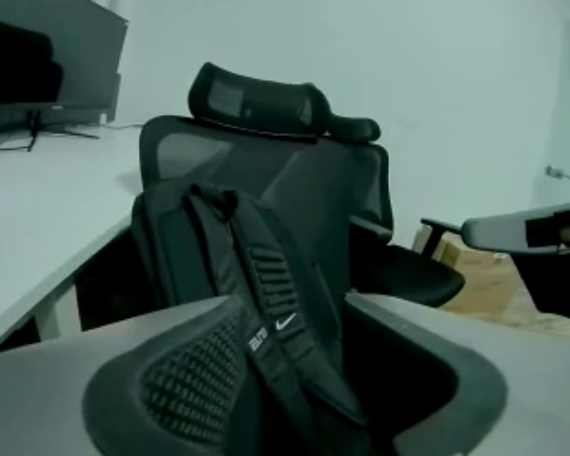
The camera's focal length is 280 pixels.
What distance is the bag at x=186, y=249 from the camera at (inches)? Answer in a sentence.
Looking through the camera, the bag at x=186, y=249 is about 15.1 in away.
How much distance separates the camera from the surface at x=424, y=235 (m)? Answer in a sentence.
The camera sees the surface at x=424, y=235 at a depth of 1.871 m.
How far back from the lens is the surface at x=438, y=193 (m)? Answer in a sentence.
From the lens, the surface at x=438, y=193 is about 1.806 m away.
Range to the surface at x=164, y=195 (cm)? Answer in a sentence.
Along the camera's viewing axis, the surface at x=164, y=195 is 39.5 cm out.
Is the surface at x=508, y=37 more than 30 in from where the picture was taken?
Yes.
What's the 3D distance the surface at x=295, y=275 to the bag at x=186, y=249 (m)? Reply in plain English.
Straight-line distance, the surface at x=295, y=275 to the bag at x=186, y=249: 0.215 m.
